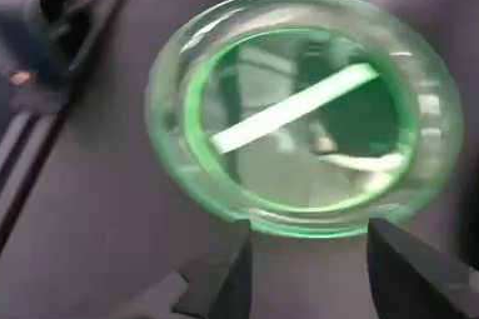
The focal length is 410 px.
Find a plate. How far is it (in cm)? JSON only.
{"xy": [299, 110], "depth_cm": 22.7}
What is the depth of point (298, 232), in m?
0.187
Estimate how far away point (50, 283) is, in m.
0.176
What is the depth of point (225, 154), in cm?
21.0
